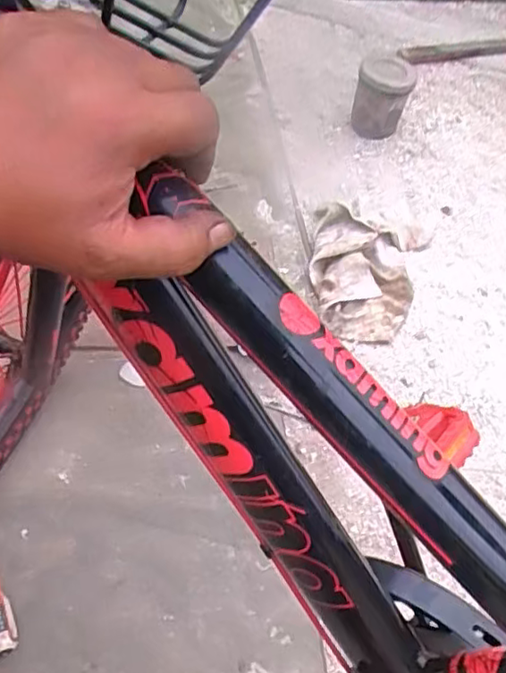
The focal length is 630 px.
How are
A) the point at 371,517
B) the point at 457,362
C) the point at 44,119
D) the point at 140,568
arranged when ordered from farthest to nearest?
the point at 457,362 → the point at 371,517 → the point at 140,568 → the point at 44,119

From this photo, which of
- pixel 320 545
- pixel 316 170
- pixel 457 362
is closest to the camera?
pixel 320 545

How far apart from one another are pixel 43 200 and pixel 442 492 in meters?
0.22

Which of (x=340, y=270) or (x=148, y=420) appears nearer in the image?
(x=148, y=420)

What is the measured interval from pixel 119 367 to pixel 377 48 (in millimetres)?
937

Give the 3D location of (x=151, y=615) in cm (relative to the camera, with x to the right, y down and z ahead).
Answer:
(-11.8, 32.6, 72.5)

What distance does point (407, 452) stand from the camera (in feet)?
0.95

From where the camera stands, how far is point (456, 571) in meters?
0.29

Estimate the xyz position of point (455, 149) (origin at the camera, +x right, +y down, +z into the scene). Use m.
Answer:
(0.410, -0.378, 1.284)

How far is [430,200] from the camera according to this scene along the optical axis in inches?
47.13

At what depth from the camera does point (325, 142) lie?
4.196 ft

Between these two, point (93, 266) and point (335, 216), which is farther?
point (335, 216)

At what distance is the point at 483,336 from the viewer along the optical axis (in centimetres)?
102.4

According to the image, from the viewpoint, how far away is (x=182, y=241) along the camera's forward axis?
271 mm

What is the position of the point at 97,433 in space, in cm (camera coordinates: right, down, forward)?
(-21.3, 13.4, 87.0)

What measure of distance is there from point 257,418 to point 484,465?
0.63m

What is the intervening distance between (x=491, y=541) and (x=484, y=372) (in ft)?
2.45

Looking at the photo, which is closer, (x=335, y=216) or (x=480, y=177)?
(x=335, y=216)

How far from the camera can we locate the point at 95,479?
826mm

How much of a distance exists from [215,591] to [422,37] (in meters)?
1.27

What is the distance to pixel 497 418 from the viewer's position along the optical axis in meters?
0.93

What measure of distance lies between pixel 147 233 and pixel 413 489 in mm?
167

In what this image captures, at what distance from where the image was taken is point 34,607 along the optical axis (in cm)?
72.9
